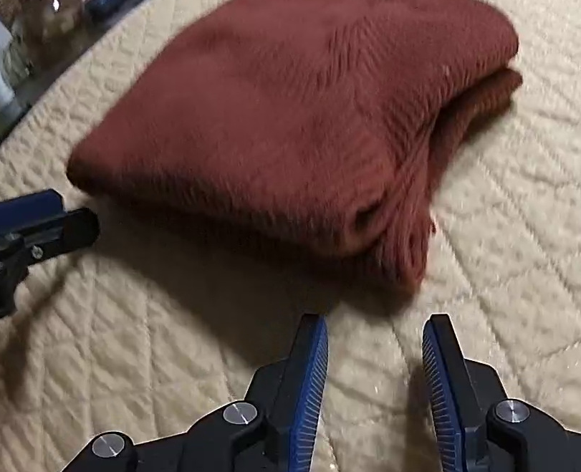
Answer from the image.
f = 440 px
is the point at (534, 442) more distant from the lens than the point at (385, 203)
no
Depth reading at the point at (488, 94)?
16.6 centimeters
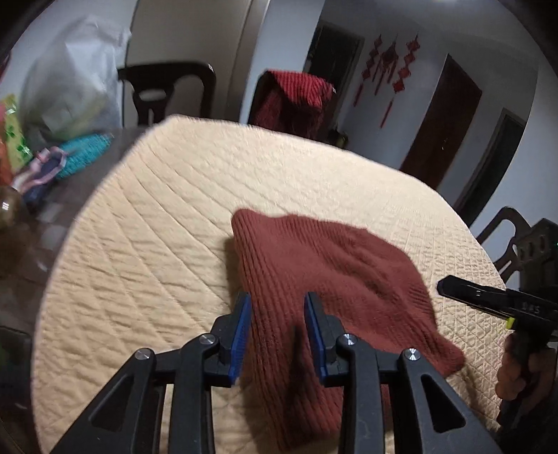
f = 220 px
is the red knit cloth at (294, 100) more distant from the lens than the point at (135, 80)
yes
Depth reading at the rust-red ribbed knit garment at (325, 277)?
16.2 centimeters
